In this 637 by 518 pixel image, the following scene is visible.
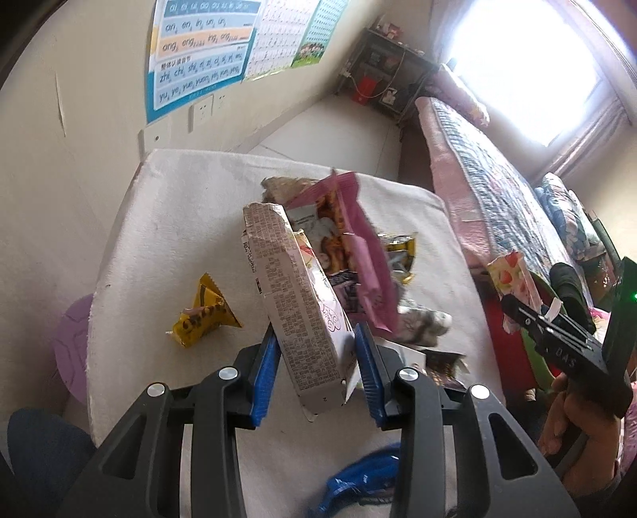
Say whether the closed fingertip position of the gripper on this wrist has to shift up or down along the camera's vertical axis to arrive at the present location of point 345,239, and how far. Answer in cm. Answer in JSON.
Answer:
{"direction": "up", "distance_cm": 5.7}

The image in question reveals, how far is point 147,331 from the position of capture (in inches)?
6.79

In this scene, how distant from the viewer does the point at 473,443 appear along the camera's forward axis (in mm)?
44

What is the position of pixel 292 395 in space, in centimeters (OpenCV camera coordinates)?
(-2.3, 11.3, 19.7)

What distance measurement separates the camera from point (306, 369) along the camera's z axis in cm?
10.4

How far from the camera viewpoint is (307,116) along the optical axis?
4.453 ft

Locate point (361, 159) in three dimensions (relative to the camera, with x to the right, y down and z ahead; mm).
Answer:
(245, -629, 1301)

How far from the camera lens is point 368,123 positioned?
1652 mm

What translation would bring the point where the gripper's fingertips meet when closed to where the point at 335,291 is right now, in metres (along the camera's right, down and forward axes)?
(0.015, -0.015, 0.074)

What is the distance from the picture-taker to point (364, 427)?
20.1 centimetres

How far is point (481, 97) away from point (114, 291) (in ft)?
9.196

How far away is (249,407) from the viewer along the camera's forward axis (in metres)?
0.064

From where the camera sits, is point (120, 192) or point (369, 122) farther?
point (369, 122)

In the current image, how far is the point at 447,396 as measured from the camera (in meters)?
0.064

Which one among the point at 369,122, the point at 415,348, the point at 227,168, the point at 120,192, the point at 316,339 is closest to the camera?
the point at 316,339

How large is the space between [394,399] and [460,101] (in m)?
2.209

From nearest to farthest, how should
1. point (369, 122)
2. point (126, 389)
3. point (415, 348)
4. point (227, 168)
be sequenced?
point (126, 389)
point (415, 348)
point (227, 168)
point (369, 122)

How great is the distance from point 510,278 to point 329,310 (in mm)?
190

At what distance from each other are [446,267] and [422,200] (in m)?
0.144

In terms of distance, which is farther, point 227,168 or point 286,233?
point 227,168

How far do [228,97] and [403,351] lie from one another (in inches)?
32.01

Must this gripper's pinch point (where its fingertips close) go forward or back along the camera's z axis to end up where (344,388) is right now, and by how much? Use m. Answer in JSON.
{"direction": "back", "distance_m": 0.023}

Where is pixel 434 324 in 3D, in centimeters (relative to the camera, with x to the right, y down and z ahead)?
(12.3, 6.0, 23.7)

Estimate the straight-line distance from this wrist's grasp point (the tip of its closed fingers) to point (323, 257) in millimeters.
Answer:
89

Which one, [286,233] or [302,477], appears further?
[302,477]

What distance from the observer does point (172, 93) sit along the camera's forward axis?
1.227ft

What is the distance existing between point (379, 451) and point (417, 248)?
0.287 meters
